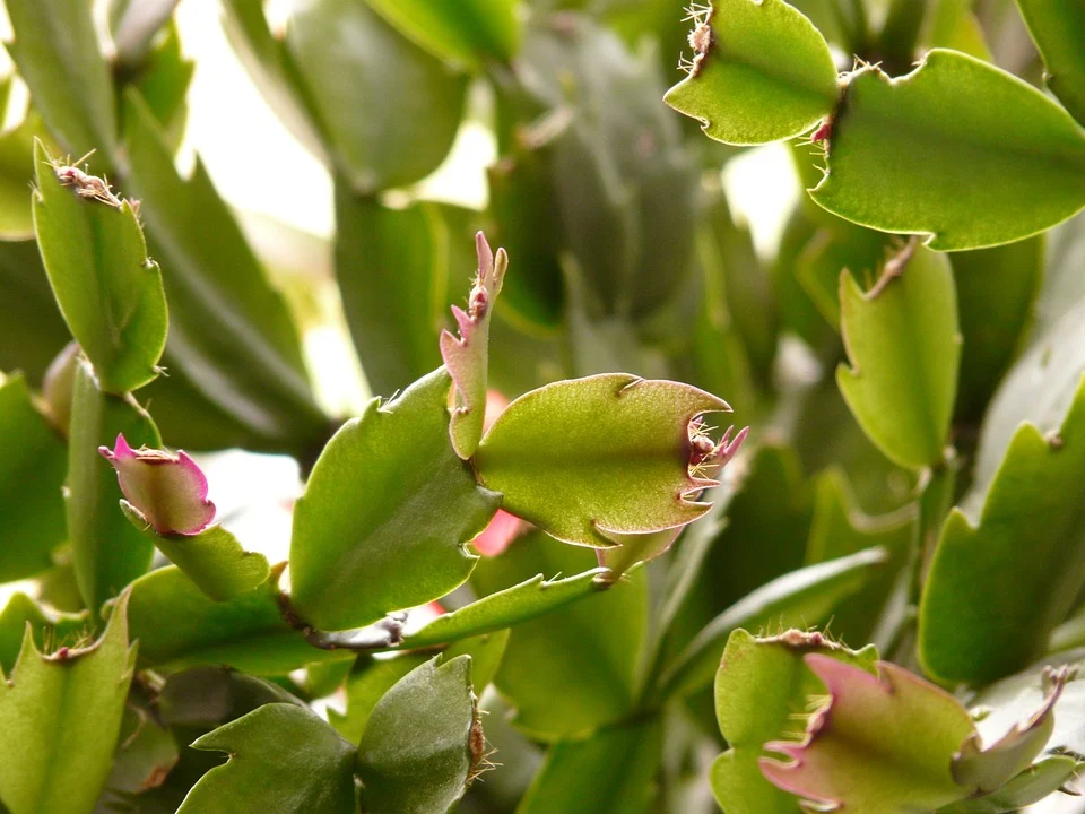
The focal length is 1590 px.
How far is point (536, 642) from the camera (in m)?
0.175
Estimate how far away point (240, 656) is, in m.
0.154
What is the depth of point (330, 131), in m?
0.226
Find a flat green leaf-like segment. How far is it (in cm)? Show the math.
Location: (218, 300)
Edges: (127, 93), (289, 449)
Apparent size = √((289 − 127)² + (449 − 93)²) = 391 px
Real size ≈ 5.0 cm
Distance = focal length × real size ÷ apparent size = 1590 × 5.0 ÷ 391 = 20.3 cm
